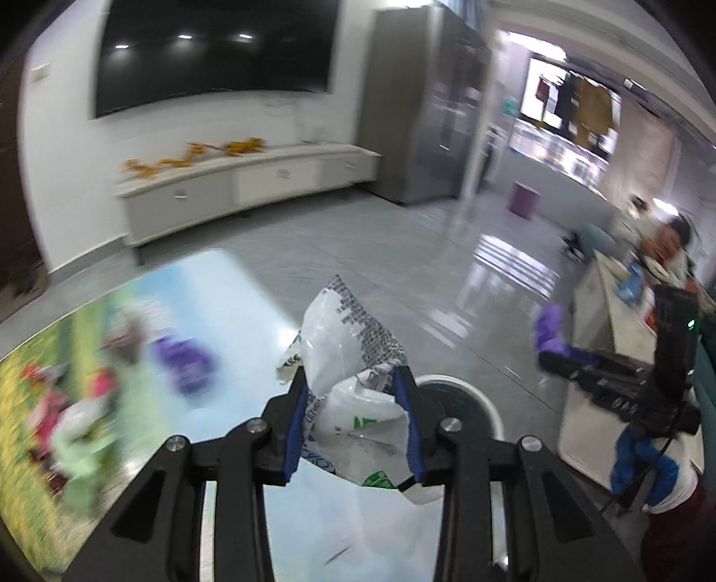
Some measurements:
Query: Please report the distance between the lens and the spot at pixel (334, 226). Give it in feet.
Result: Around 5.4 feet.
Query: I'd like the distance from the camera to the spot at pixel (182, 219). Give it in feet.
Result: Around 3.9 feet.
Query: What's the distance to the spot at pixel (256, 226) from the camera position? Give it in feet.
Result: Around 5.0 feet.
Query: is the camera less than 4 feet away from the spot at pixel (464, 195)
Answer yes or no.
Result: No.
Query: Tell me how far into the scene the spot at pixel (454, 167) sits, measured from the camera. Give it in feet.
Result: Around 7.6 feet.
